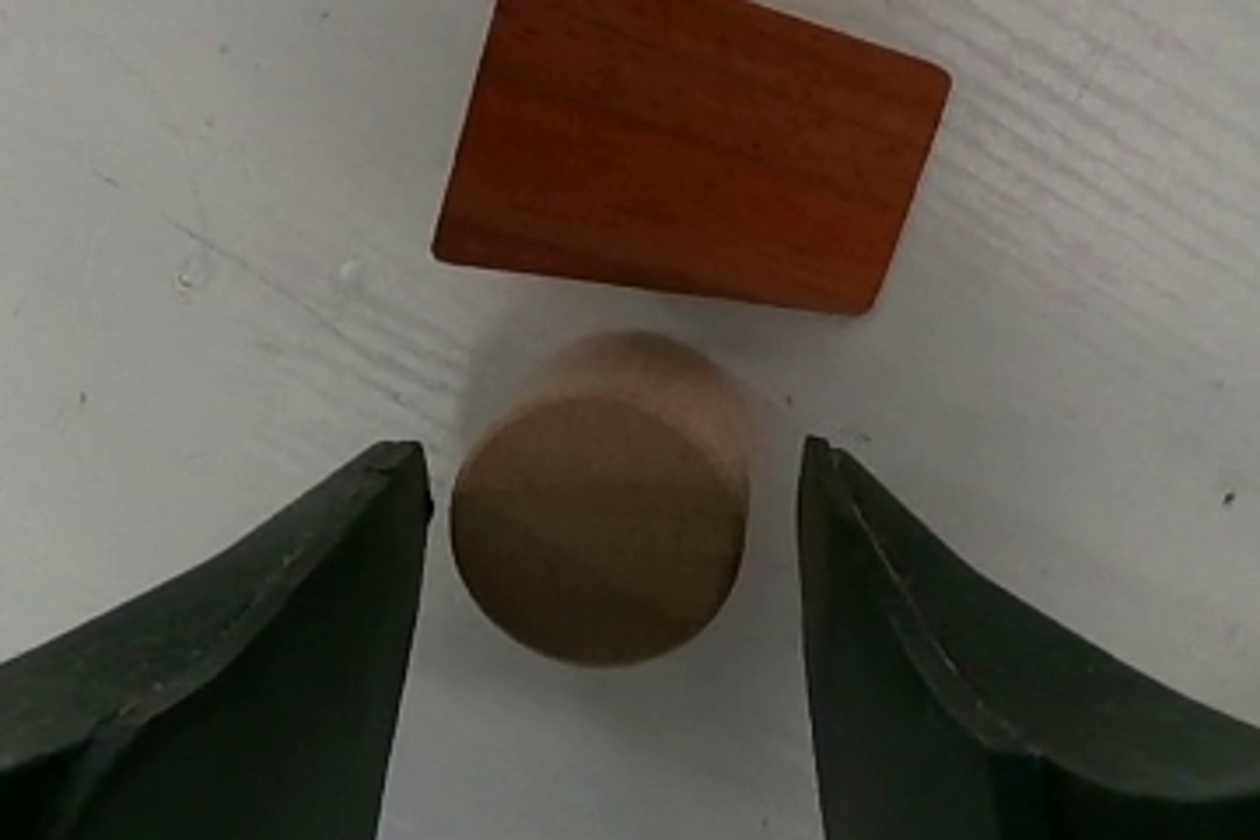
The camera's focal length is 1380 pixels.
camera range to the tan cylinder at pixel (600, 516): 135 mm
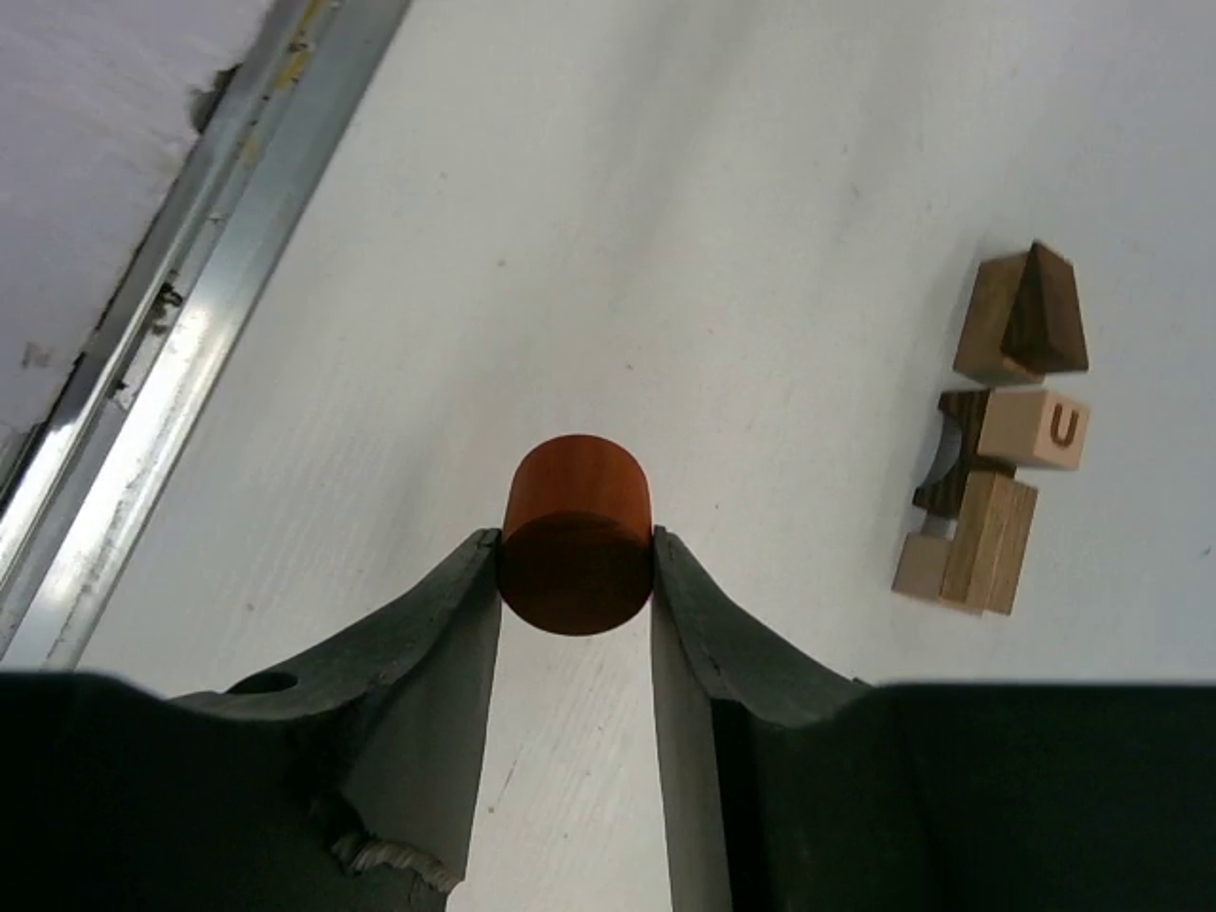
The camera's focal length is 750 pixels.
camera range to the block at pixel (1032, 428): 318 mm
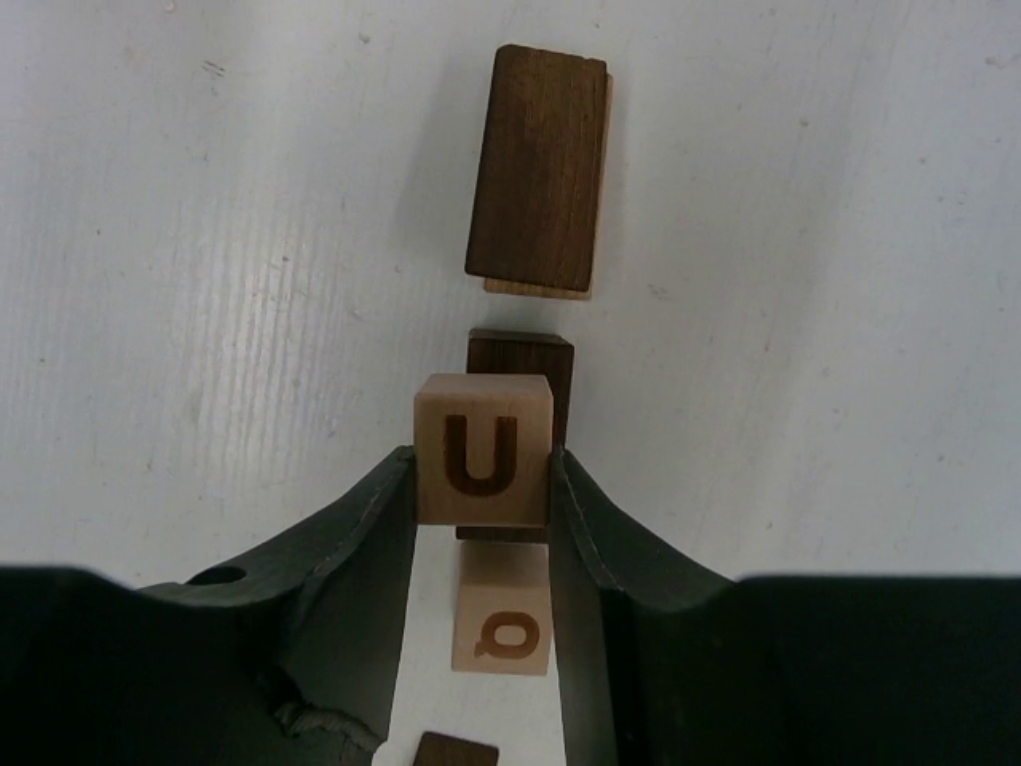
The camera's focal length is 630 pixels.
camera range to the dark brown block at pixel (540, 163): 152 mm
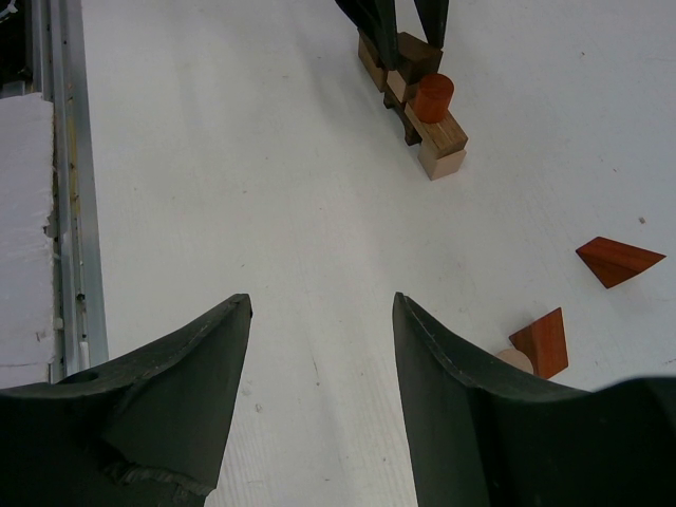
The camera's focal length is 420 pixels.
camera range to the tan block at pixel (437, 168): 375 mm
